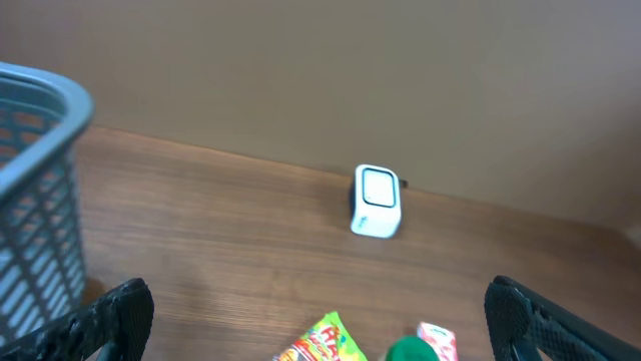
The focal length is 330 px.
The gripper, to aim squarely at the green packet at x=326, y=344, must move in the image down.
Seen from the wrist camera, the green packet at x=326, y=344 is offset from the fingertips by 0.6 cm right.
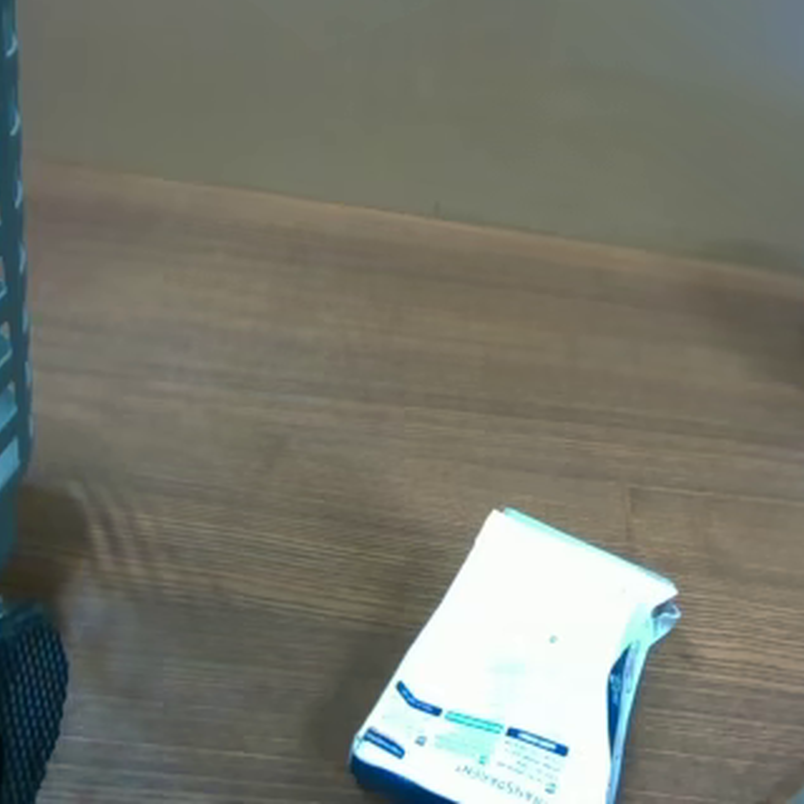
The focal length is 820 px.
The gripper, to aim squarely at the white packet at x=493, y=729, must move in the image down.
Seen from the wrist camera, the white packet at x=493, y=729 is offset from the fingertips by 0.3 cm right.
